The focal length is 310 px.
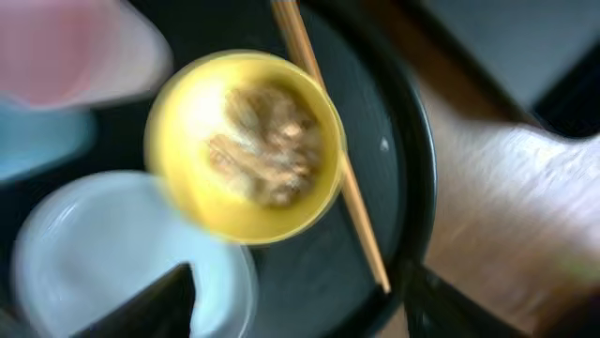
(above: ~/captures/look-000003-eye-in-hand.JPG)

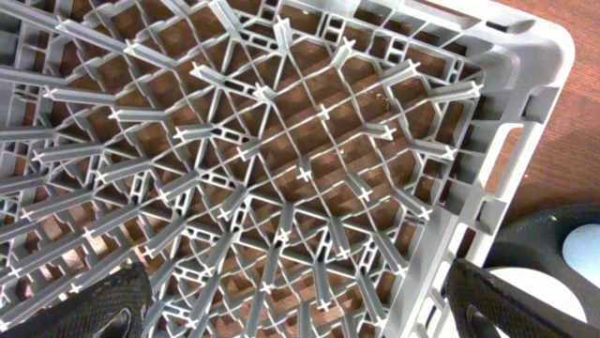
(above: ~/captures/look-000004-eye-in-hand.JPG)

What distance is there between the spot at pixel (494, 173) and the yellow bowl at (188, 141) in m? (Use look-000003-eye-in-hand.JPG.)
Somewhere around 0.237 m.

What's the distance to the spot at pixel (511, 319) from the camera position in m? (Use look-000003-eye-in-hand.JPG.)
Depth: 0.268 m.

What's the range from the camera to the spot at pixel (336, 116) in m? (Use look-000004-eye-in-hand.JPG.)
0.329 m, roughly.

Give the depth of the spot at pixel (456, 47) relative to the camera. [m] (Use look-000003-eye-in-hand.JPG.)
I'd estimate 0.213 m.

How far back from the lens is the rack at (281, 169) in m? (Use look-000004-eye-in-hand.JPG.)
I'd estimate 0.333 m.

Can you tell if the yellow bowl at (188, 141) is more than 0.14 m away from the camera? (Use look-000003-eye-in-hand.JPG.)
Yes

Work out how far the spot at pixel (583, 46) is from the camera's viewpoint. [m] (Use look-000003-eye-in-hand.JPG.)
The depth is 0.219 m.

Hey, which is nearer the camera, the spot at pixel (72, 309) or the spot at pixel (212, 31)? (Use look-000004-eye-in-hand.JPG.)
The spot at pixel (72, 309) is closer to the camera.

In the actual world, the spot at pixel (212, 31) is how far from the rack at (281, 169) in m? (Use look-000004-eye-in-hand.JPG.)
The distance is about 0.159 m.

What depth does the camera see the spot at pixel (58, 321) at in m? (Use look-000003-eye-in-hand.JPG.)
Somewhere near 0.257 m.

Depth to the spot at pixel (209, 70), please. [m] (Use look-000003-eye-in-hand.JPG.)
0.185 m.

